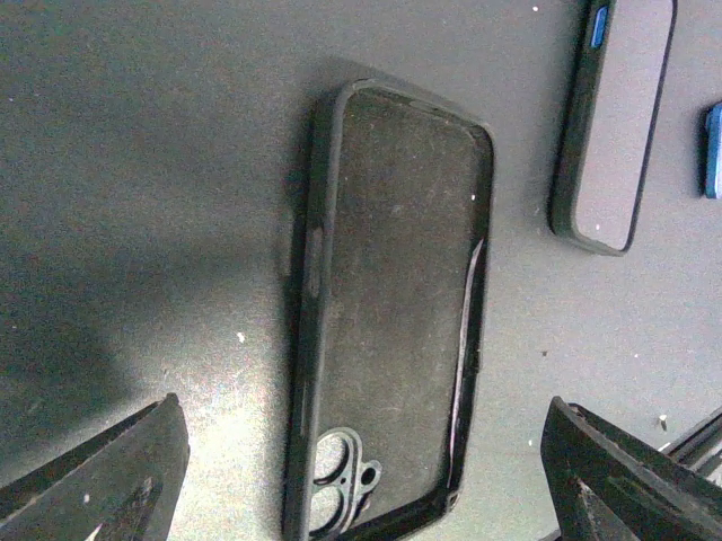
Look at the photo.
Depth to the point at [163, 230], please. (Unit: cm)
Roughly 10.5 cm from the viewpoint.
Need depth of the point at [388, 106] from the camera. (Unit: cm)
14.2 cm.
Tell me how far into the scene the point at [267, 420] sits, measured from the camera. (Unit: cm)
The depth is 12.9 cm.
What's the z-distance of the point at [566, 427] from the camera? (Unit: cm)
The depth is 8.5 cm.
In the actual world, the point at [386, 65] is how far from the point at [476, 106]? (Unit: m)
About 0.046 m apart.
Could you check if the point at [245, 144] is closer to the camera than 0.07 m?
No
